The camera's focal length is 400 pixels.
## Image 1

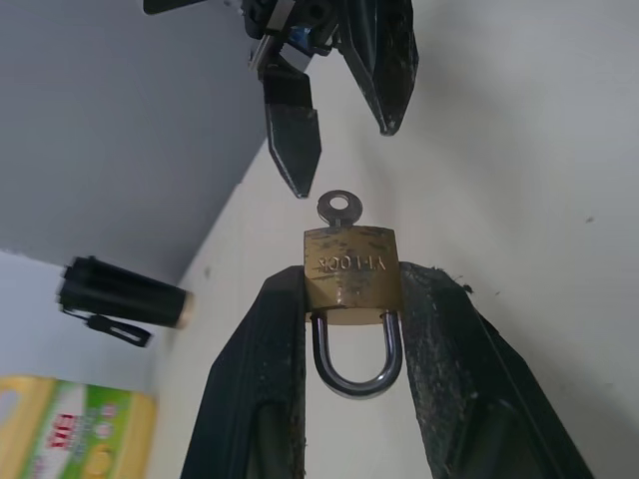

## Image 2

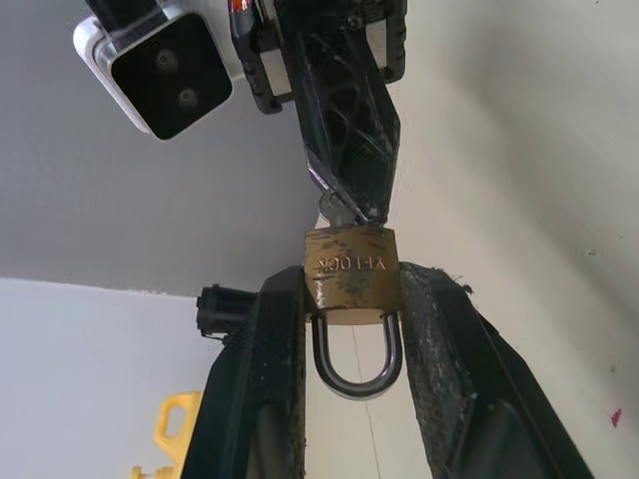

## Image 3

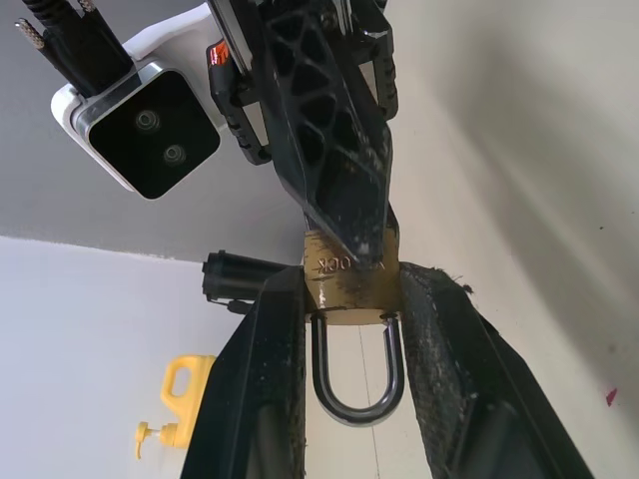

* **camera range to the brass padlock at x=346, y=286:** 9 centimeters
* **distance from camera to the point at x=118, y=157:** 14 centimeters
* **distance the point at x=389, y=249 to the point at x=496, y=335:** 3 centimeters
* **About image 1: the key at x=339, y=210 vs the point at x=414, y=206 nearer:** The key at x=339, y=210
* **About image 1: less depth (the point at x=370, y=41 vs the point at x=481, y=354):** The point at x=481, y=354
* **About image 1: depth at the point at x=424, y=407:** 8 centimeters
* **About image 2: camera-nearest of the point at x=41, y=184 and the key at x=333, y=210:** The key at x=333, y=210
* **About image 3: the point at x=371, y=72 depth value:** 13 centimeters
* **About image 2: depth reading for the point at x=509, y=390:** 6 centimeters
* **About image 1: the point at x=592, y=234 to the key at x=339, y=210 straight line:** 10 centimeters
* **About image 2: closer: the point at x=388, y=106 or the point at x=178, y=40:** The point at x=388, y=106
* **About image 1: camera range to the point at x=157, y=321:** 65 centimeters
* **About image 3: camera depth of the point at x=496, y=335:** 7 centimeters
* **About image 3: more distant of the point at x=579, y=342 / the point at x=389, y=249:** The point at x=579, y=342
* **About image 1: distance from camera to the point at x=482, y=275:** 18 centimeters
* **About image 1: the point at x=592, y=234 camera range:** 14 centimeters
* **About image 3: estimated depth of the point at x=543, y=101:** 20 centimeters
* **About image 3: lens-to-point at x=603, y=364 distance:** 15 centimeters
